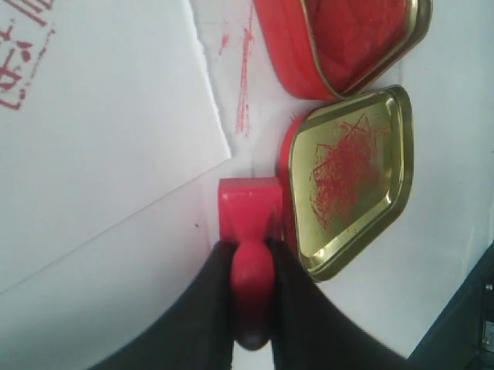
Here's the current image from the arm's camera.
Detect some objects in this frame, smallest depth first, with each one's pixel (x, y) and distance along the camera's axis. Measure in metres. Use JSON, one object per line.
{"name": "white paper sheet", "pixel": [108, 108], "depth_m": 0.108}
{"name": "red metal tin", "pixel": [318, 49], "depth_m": 0.159}
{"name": "red metal tin", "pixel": [345, 168], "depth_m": 0.208}

